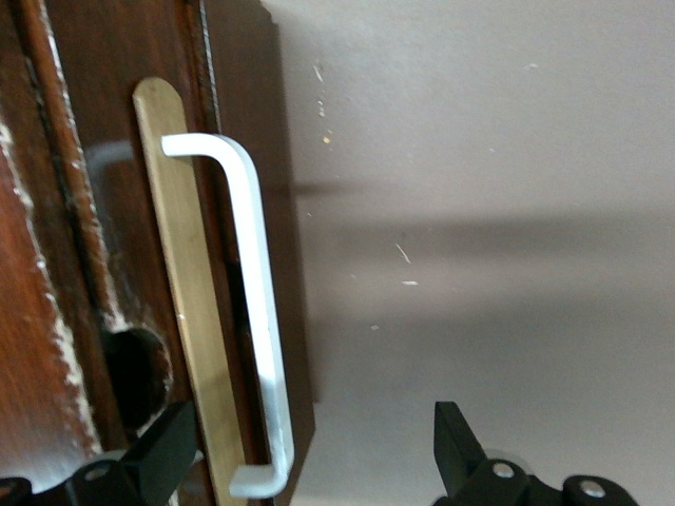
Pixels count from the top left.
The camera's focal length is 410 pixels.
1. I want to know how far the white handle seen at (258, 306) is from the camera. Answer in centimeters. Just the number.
16.4
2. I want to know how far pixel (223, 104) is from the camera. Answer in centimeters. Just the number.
19.8
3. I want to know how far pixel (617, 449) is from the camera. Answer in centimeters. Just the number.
32.1
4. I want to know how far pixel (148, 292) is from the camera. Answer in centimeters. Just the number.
14.1
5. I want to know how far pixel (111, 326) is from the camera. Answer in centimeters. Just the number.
12.9
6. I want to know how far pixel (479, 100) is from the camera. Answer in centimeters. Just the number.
26.9
